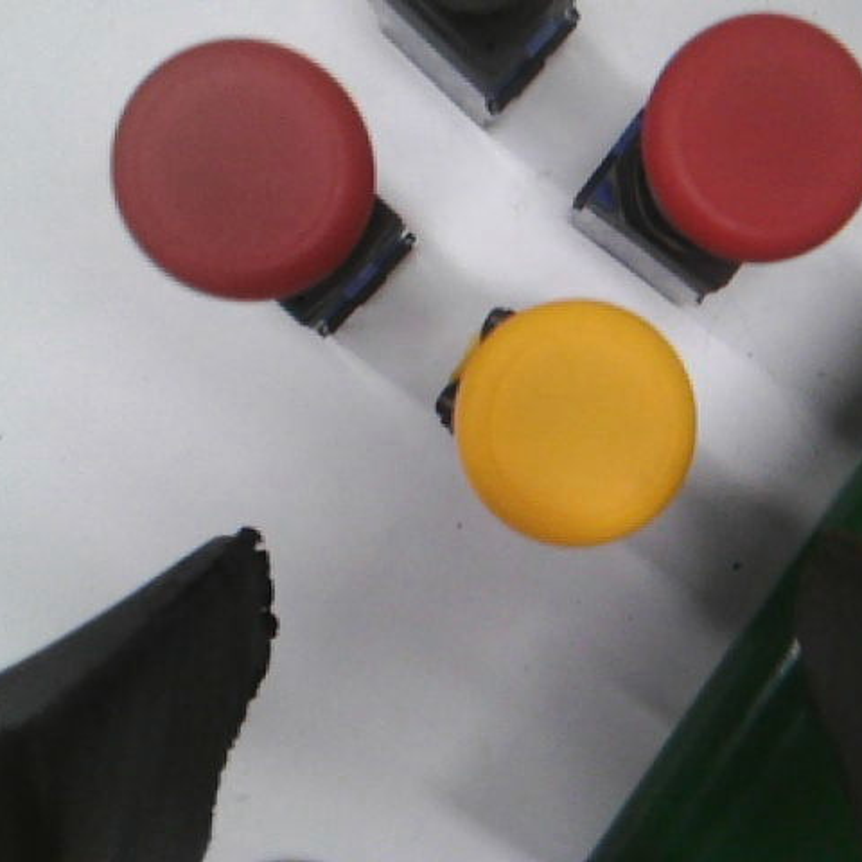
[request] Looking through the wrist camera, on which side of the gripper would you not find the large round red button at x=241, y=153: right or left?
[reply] right
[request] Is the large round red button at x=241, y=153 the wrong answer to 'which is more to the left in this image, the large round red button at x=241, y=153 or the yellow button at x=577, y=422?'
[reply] no
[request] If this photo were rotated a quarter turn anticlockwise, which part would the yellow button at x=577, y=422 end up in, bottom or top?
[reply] top
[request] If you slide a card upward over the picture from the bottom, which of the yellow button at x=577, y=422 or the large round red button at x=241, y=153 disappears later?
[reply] the large round red button
